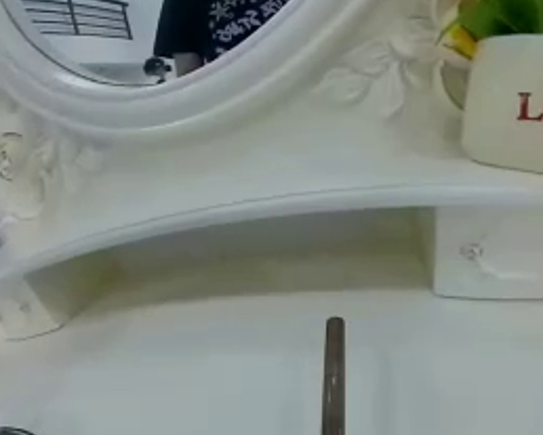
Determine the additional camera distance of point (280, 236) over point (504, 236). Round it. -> 17 cm
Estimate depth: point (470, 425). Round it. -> 11 cm
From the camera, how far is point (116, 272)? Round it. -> 40 cm
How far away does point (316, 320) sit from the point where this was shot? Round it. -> 22 cm
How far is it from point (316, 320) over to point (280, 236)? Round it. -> 13 cm
